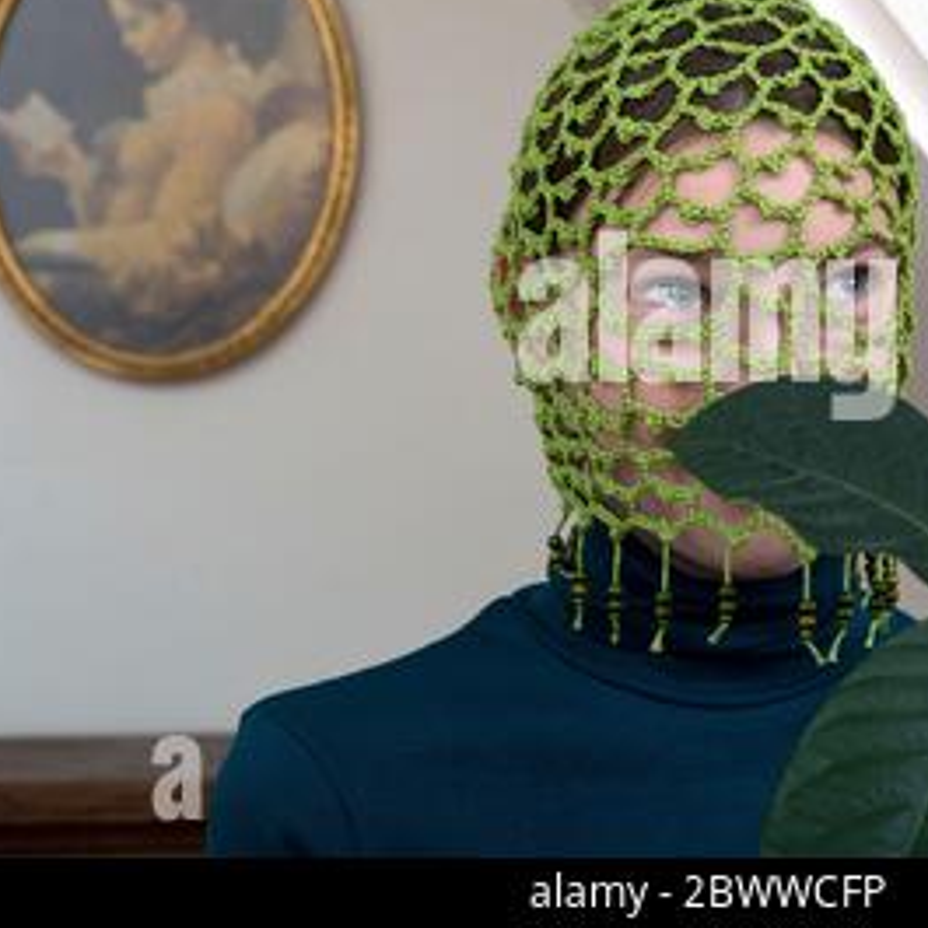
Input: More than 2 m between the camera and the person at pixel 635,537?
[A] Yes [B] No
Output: [B]
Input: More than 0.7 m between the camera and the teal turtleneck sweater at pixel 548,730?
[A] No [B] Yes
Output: [B]
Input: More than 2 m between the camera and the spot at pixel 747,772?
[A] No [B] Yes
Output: [A]
